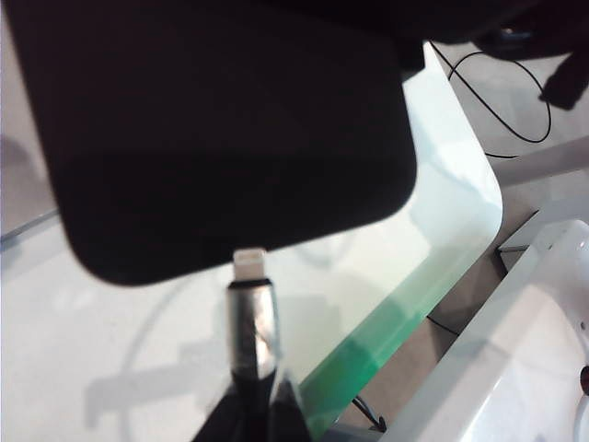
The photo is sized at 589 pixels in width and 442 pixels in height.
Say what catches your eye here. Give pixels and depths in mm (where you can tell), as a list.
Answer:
- charging cable (250, 318)
- phone (231, 129): 98 mm

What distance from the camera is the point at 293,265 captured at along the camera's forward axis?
0.891ft

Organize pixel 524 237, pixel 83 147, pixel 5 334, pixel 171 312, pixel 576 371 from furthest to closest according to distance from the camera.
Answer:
pixel 524 237
pixel 576 371
pixel 171 312
pixel 5 334
pixel 83 147

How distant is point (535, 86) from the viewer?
1.719 m

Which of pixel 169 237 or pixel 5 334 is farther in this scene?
pixel 5 334

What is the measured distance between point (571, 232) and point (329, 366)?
0.212 metres

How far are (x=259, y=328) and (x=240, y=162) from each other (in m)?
0.038

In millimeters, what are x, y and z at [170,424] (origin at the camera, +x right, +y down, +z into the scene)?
(-68, 104, 217)

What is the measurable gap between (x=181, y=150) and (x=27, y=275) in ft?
0.483

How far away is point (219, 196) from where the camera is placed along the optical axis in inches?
3.82

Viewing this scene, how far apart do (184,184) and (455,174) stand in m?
0.322

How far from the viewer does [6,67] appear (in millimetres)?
187

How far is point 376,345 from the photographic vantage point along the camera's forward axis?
0.295 meters

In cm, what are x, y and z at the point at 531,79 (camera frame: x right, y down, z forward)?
(93.5, -58.2, 171.4)

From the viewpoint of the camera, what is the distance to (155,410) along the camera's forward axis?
0.214m

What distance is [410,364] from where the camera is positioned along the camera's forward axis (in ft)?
3.324

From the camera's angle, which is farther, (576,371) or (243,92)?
(576,371)

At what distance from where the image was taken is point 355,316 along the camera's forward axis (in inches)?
11.45
